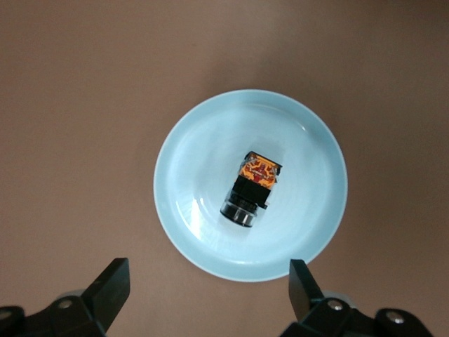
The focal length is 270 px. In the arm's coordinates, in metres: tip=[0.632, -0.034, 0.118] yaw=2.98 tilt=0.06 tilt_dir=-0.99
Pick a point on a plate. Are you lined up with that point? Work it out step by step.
Plate: at (203, 210)
Where the gripper would land: (221, 227)
Gap right in the image ≈ -0.017 m
Gap up in the image ≈ 0.017 m
Image right, in the arm's axes = (cos(yaw), sin(yaw)) = (cos(2.98), sin(2.98)) = (-0.987, 0.161)
Image up, in the arm's axes = (-sin(yaw), cos(yaw)) = (-0.161, -0.987)
Move = gap right × image right + gap up × image up = -0.017 × (-0.987, 0.161) + 0.017 × (-0.161, -0.987) = (0.014, -0.020) m
Target = tip + move = (0.632, -0.034) + (0.014, -0.020) = (0.646, -0.054) m
Distance to move = √(0.014² + (-0.020)²) = 0.024 m
Lined up (within 0.02 m)? 0.024 ≥ 0.02, so no
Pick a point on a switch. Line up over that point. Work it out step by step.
Switch: at (252, 187)
Where the gripper would land: (221, 227)
Gap right in the image ≈ 0.031 m
Gap up in the image ≈ 0.044 m
Image right, in the arm's axes = (cos(yaw), sin(yaw)) = (cos(2.98), sin(2.98)) = (-0.987, 0.161)
Image up, in the arm's axes = (-sin(yaw), cos(yaw)) = (-0.161, -0.987)
Move = gap right × image right + gap up × image up = 0.031 × (-0.987, 0.161) + 0.044 × (-0.161, -0.987) = (-0.038, -0.038) m
Target = tip + move = (0.632, -0.034) + (-0.038, -0.038) = (0.594, -0.072) m
Distance to move = √((-0.038)² + (-0.038)²) = 0.054 m
Lined up before the move (within 0.02 m)? 0.054 ≥ 0.02, so no
